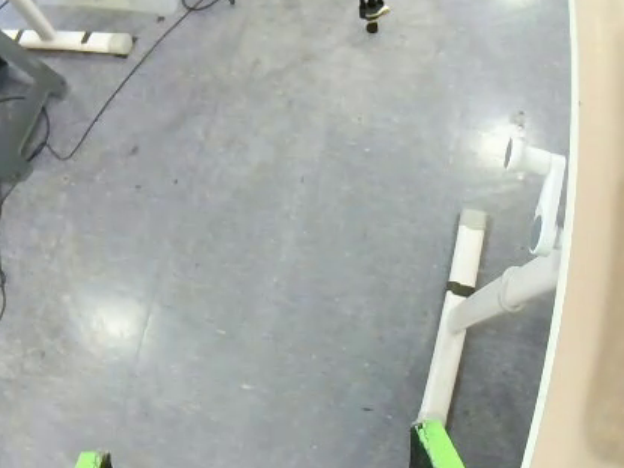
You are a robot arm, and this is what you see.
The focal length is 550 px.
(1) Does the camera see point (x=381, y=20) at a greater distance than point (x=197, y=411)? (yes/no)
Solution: yes
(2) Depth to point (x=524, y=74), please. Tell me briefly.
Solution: I'd say 1.320 m.
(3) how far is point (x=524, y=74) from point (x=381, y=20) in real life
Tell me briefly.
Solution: Estimated: 0.401 m.
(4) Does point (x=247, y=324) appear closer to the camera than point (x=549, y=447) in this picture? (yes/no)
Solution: no
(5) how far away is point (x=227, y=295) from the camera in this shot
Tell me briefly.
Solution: Depth: 1.208 m.
